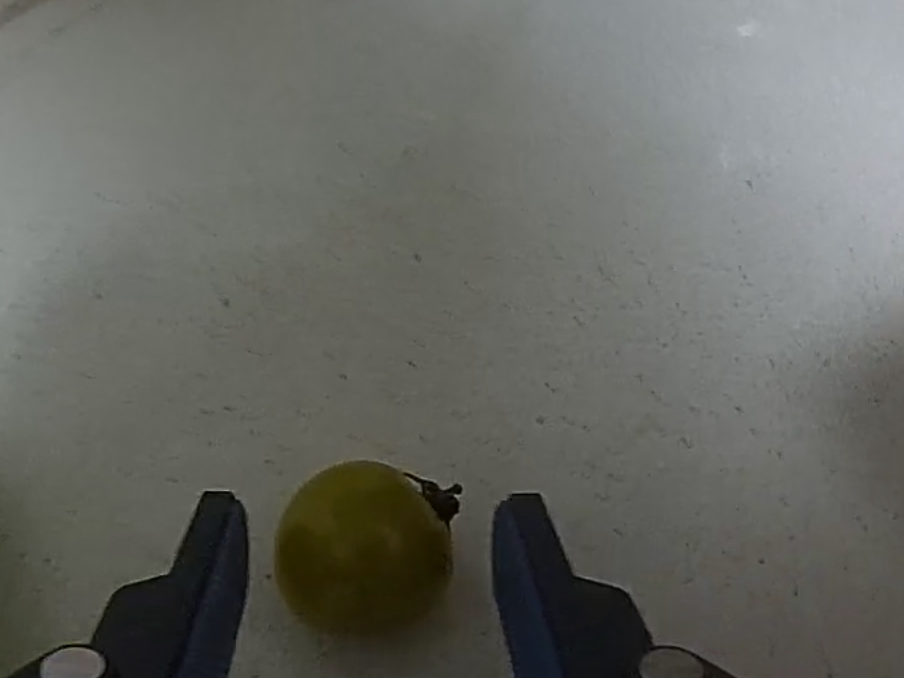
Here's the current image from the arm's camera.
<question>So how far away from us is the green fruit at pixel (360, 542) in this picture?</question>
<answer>11.5 cm</answer>
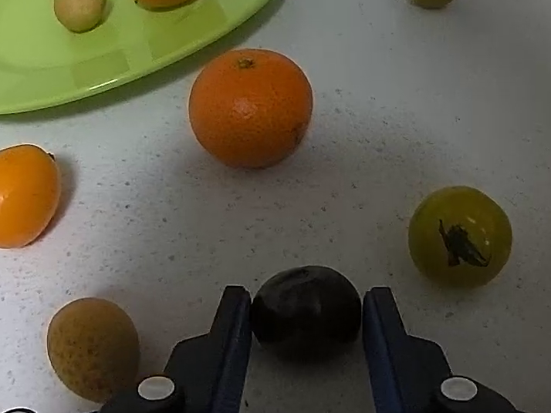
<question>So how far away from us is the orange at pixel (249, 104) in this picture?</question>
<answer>14.1 cm</answer>
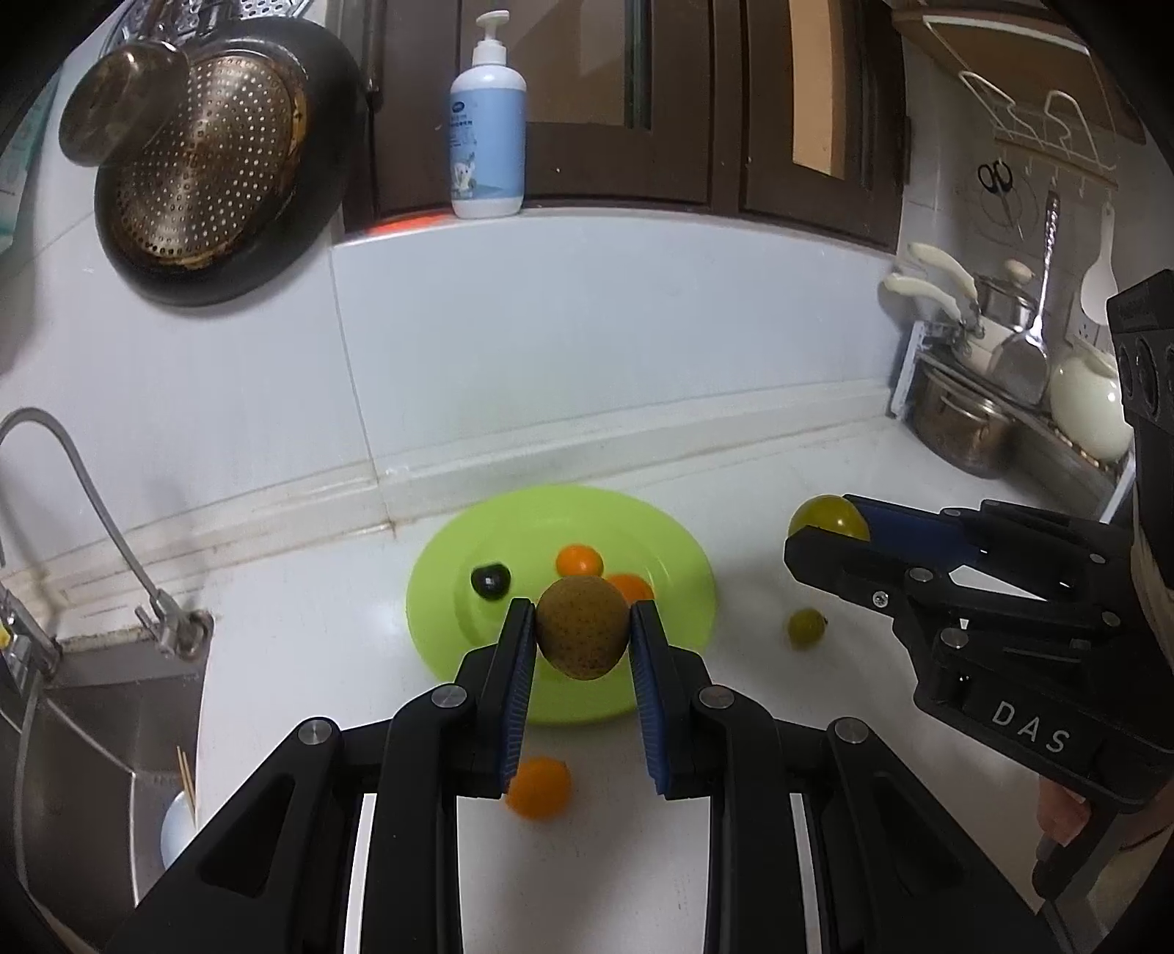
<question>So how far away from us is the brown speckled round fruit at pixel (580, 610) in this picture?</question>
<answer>11.2 cm</answer>
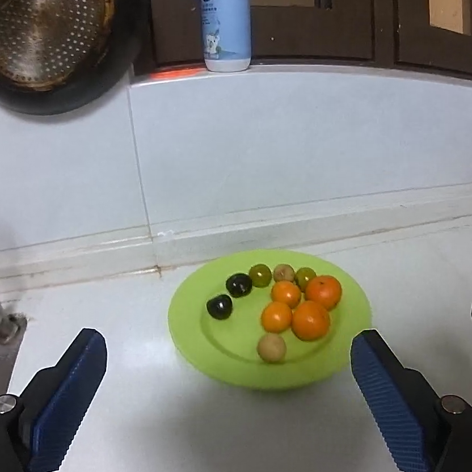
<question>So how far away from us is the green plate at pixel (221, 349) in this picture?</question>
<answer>33.6 cm</answer>
